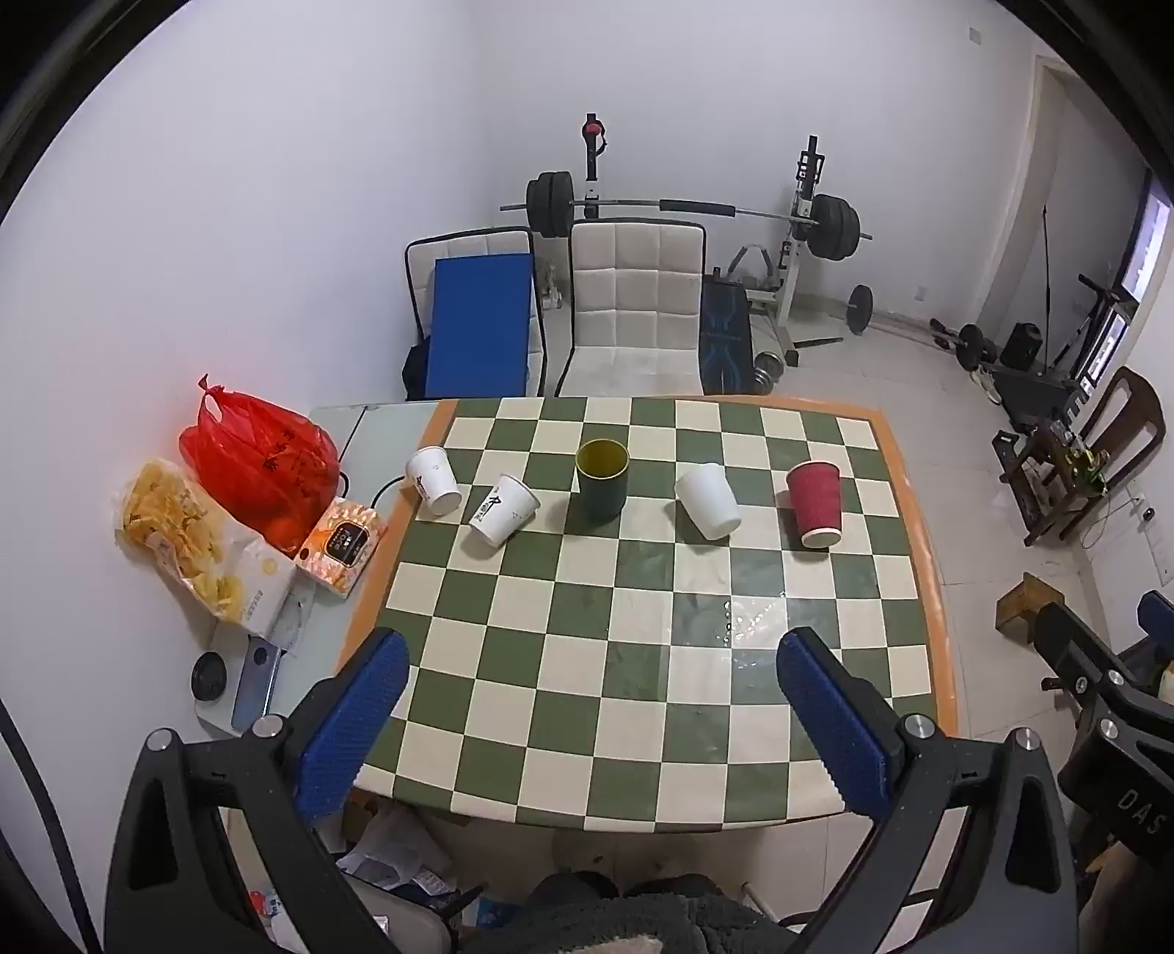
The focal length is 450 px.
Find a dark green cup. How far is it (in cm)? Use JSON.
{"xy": [602, 479], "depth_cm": 56.8}
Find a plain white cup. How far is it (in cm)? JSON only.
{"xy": [709, 501], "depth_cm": 58.5}
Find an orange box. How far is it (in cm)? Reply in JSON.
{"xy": [342, 545], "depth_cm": 57.6}
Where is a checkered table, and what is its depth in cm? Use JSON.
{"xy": [661, 698], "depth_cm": 49.5}
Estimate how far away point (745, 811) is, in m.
0.403
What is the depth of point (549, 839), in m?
0.894
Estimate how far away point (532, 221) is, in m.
1.669
